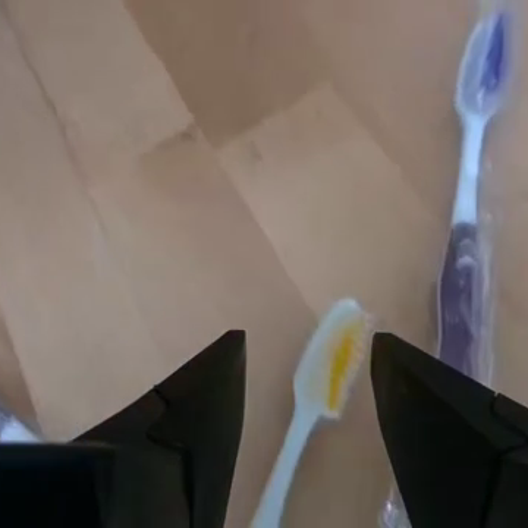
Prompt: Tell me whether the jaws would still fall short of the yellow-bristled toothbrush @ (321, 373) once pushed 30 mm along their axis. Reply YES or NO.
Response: NO

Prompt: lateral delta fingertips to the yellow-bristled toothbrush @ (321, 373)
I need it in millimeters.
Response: 6 right

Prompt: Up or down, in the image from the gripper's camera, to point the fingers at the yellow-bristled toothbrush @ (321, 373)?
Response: down

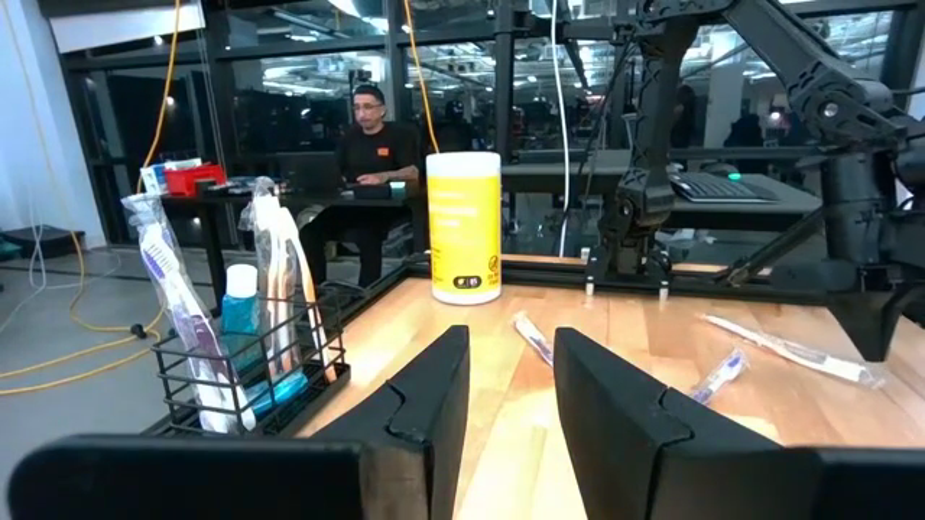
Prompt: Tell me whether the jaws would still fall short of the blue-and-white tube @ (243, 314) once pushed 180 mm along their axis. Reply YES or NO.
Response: YES

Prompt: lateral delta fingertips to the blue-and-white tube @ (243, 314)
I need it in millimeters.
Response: 195 left

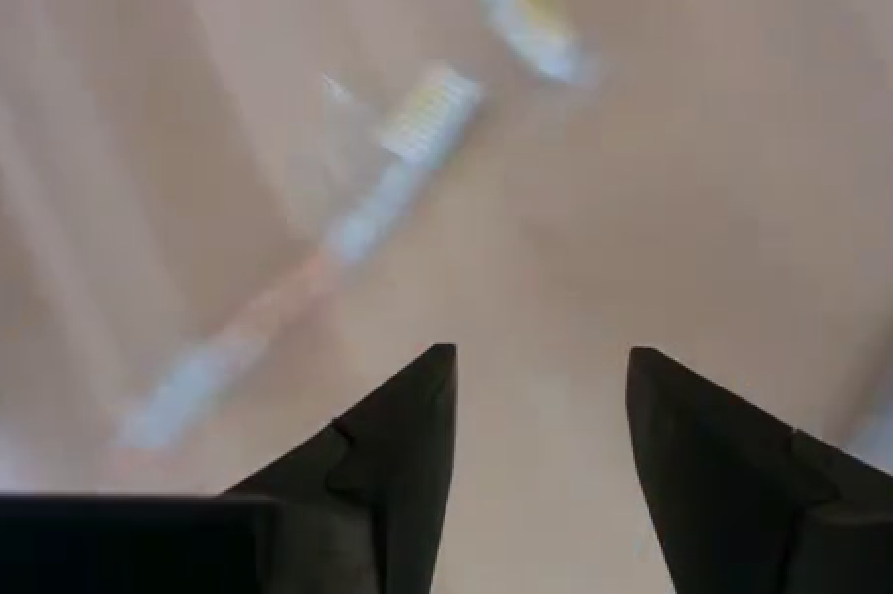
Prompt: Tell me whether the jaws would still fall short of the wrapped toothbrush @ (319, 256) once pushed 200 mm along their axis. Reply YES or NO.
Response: NO

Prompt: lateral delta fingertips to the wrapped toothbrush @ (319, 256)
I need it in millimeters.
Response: 64 left

